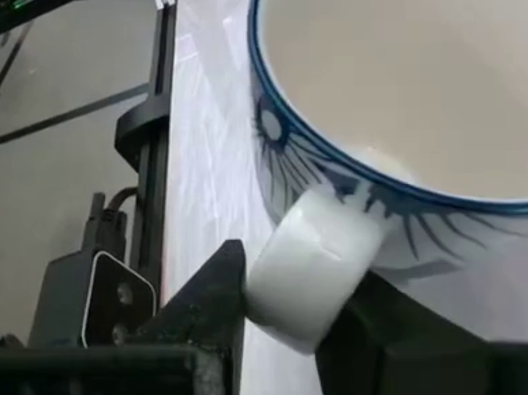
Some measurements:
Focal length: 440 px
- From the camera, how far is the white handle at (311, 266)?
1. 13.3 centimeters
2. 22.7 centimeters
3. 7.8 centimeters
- 3
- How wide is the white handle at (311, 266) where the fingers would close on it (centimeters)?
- 1.7 centimeters
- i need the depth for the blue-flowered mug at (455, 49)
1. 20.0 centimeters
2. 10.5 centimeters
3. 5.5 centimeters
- 2
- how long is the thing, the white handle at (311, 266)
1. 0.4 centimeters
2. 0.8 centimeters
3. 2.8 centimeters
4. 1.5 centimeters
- 3
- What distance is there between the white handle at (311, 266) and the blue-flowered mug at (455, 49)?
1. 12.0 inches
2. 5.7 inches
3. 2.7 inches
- 3
